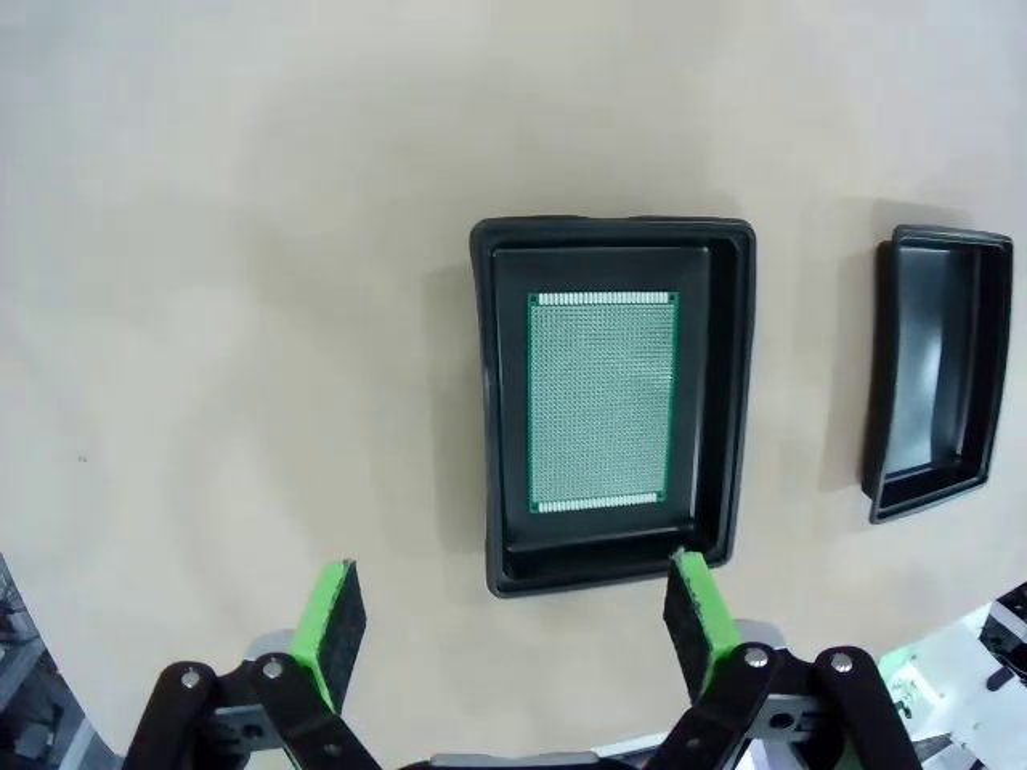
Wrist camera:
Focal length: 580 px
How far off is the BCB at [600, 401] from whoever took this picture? About 304mm from the camera.
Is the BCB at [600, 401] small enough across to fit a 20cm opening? yep
